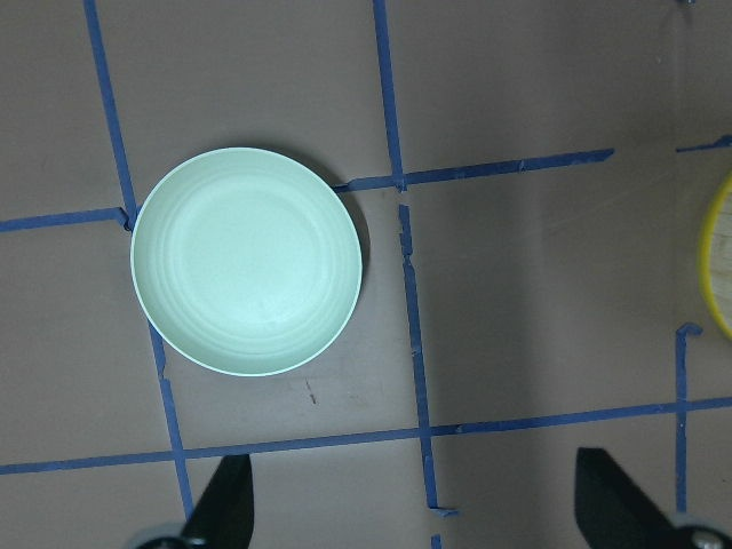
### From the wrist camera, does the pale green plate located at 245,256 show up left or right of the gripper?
left

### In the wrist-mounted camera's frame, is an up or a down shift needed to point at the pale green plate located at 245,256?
up

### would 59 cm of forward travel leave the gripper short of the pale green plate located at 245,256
no

